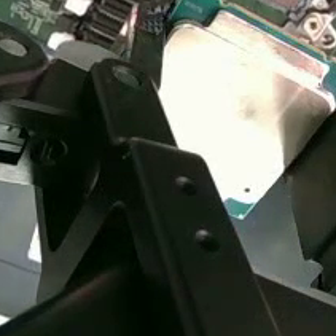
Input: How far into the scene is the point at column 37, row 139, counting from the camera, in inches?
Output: 4.3 inches
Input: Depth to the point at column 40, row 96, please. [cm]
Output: 10.9 centimetres
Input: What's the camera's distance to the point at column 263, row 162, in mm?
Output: 157 millimetres
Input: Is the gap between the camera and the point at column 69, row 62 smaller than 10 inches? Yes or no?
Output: yes
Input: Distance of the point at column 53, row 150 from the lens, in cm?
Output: 11.2 centimetres
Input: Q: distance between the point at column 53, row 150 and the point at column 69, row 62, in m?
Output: 0.020 metres
